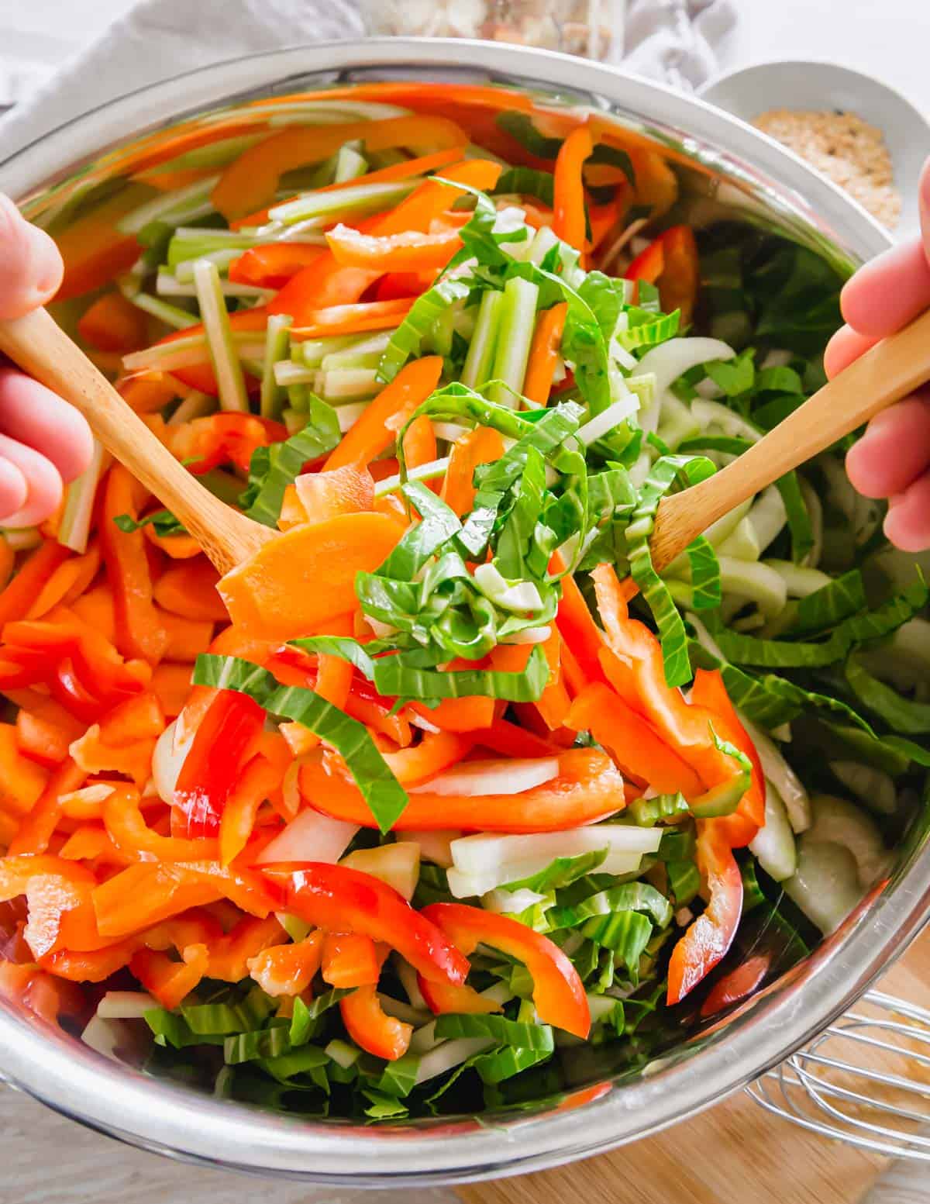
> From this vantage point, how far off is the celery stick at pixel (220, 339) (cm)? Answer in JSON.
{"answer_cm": 49.4}
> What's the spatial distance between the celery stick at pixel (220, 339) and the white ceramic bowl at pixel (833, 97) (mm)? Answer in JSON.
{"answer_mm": 281}
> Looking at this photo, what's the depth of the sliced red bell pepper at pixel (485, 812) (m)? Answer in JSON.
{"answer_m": 0.424}
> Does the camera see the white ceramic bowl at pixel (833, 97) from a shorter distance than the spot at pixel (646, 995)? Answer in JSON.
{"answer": false}
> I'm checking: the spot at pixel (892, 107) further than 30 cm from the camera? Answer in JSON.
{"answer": true}
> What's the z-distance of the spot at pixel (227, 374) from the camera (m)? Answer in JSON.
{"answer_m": 0.494}
